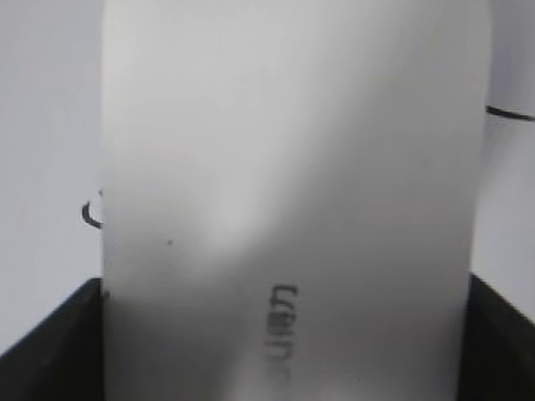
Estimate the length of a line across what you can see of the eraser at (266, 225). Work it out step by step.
True size: about 6.0 cm
Endpoints: (103, 225), (472, 225)
Apparent size = 472 - 103 = 369 px
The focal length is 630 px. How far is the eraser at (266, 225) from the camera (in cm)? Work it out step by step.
Distance = focal length * true size / apparent size = 630 * 6.0 / 369 = 10.2 cm
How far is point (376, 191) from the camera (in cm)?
10.1
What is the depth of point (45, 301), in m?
0.247
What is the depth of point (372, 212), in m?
0.101
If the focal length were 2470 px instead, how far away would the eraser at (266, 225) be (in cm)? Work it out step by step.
Distance = focal length * true size / apparent size = 2470 * 6.0 / 369 = 40.2 cm
